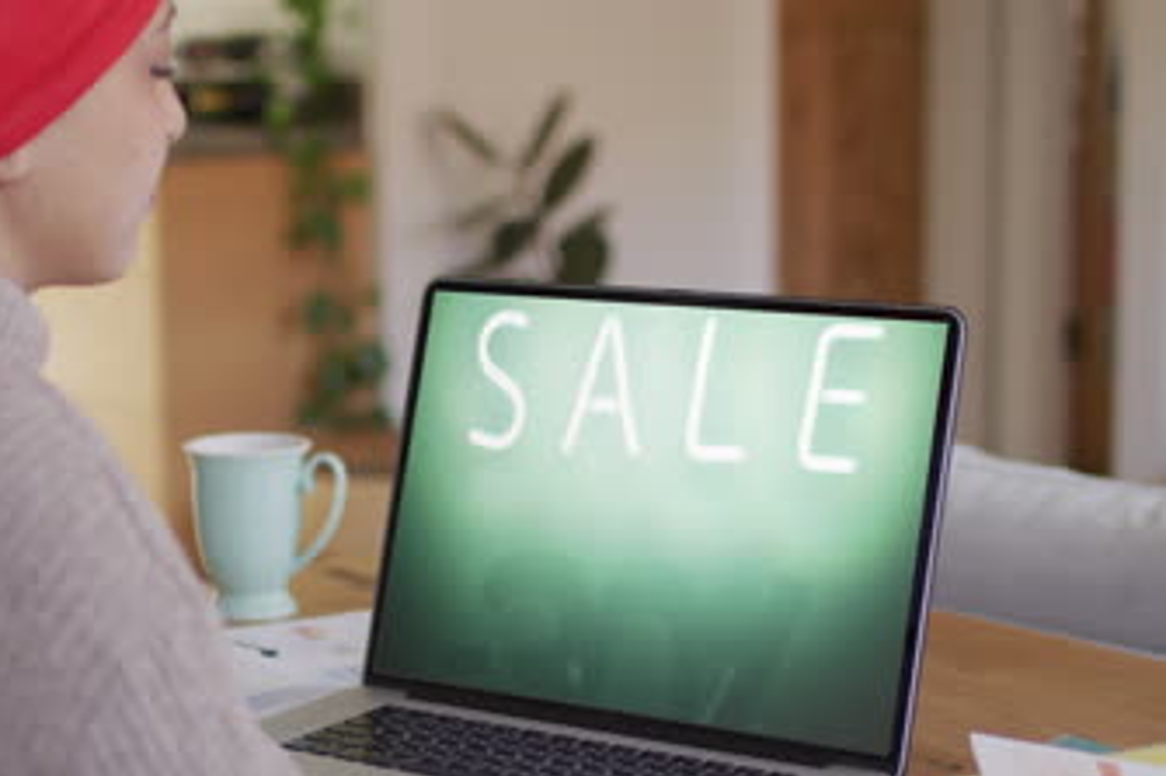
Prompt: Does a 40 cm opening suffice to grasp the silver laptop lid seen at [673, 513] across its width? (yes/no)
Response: yes

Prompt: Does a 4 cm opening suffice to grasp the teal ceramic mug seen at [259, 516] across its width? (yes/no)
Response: no

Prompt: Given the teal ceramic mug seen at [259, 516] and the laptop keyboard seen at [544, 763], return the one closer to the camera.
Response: the laptop keyboard

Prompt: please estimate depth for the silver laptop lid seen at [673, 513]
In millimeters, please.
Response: roughly 1680 mm

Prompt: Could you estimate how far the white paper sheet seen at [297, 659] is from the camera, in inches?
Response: roughly 72.1 in

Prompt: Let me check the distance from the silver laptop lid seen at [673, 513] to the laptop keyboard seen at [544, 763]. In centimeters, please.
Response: roughly 16.9 cm

